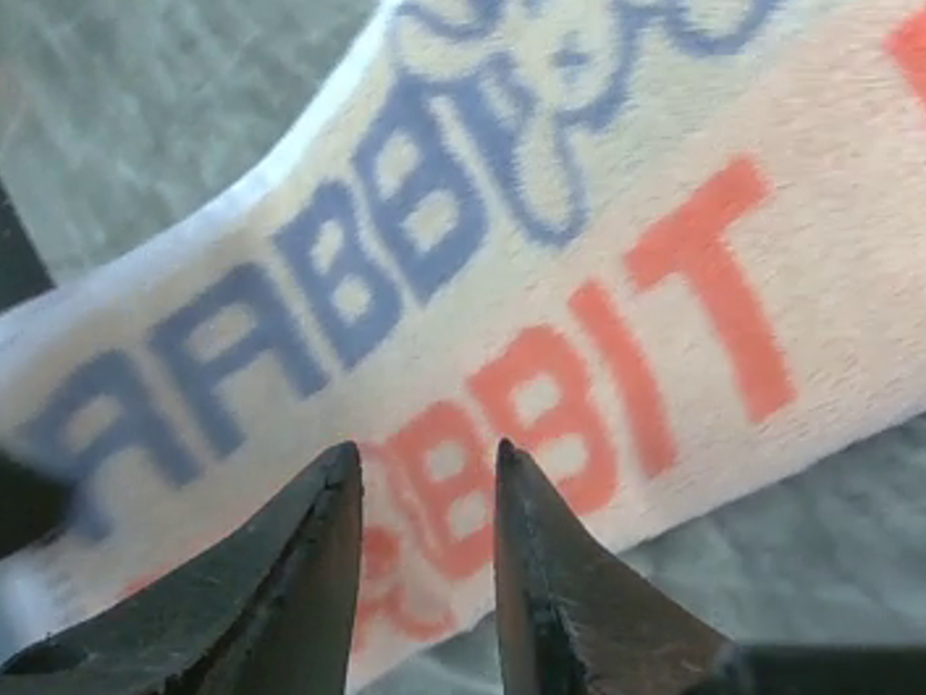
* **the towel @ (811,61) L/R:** Right
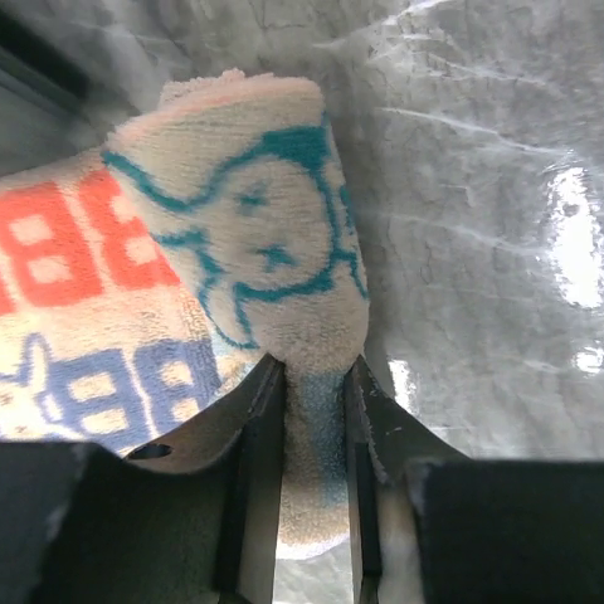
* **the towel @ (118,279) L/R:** Left
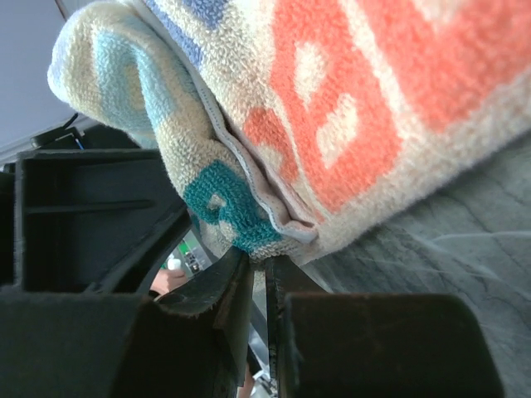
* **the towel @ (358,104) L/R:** Right
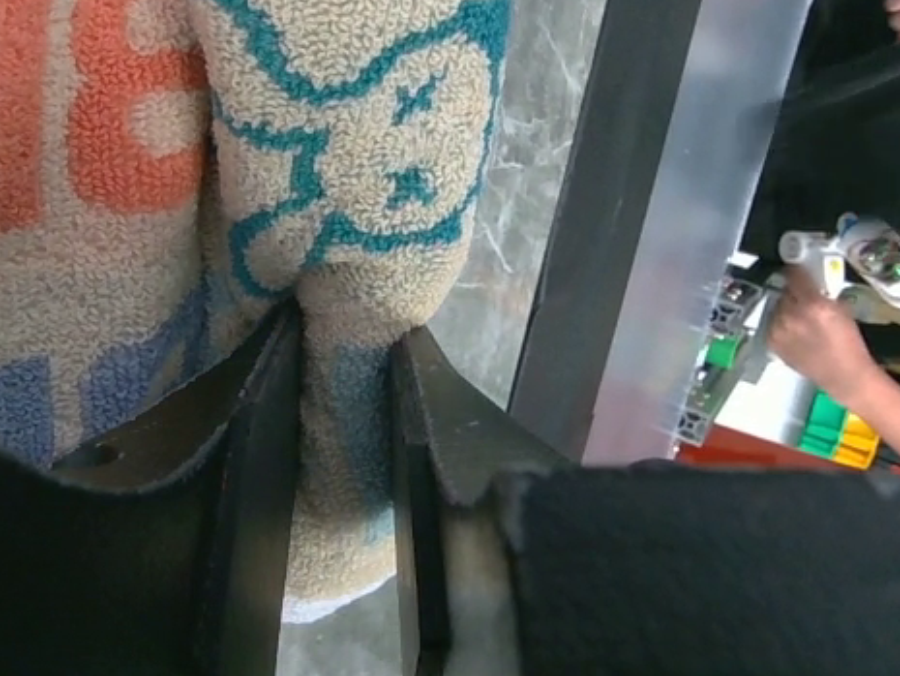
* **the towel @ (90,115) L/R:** Left
